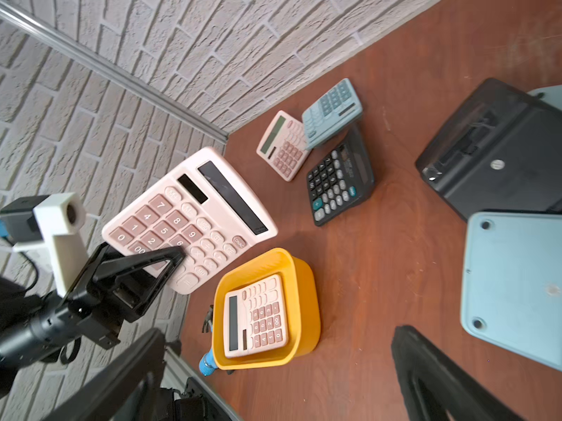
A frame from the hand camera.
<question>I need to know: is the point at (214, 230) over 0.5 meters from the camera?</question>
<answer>no</answer>
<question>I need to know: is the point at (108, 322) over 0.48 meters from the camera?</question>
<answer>no</answer>
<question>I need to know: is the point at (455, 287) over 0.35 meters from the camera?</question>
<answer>no</answer>
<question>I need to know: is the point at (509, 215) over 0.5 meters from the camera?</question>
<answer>no</answer>
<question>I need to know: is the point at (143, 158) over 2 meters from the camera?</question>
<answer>no</answer>
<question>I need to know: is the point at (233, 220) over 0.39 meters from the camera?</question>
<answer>no</answer>
